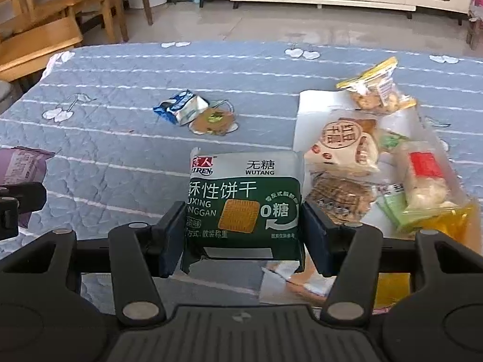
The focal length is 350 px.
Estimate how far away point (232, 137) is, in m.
0.434
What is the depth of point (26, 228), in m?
0.303
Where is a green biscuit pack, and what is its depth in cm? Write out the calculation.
Location: (244, 199)
Endpoints: (242, 259), (243, 152)
Apparent span = sqrt((243 - 242)^2 + (259 - 152)^2) = 107 px
True span ≈ 4.0 cm
Depth = focal length * true span / apparent span = 350 * 4.0 / 107 = 13.1 cm
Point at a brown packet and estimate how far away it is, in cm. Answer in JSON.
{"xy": [214, 122], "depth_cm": 45.3}
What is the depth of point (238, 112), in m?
0.483
